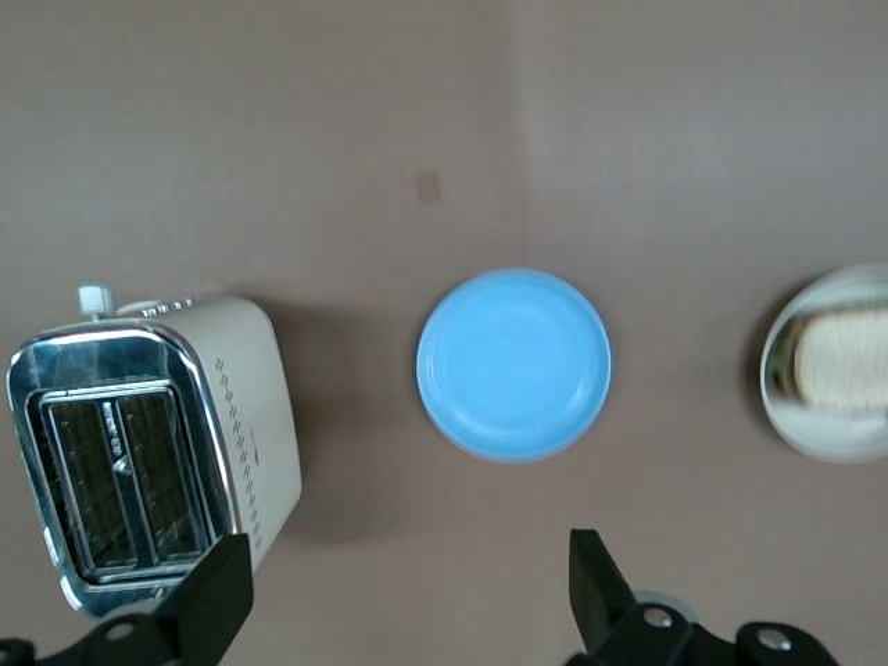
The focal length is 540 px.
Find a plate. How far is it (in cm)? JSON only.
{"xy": [514, 354], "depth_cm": 56.4}
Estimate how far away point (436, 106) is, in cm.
52.7
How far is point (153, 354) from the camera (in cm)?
39.0
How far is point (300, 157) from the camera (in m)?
0.538
